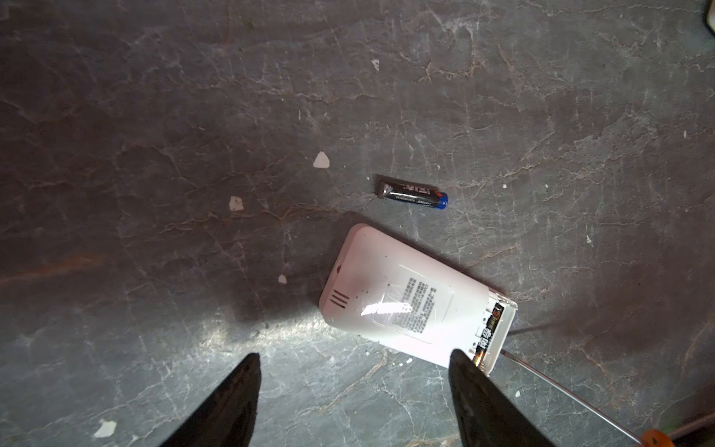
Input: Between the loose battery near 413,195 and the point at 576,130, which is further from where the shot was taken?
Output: Farther: the point at 576,130
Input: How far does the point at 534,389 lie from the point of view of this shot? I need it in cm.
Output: Close to 20 centimeters.
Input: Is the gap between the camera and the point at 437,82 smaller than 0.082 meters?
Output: no
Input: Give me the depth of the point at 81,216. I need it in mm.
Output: It's roughly 110 millimeters from the lens.
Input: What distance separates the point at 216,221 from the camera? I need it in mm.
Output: Depth: 125 millimeters.
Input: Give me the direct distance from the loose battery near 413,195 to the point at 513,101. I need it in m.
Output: Around 0.10 meters, point to point.
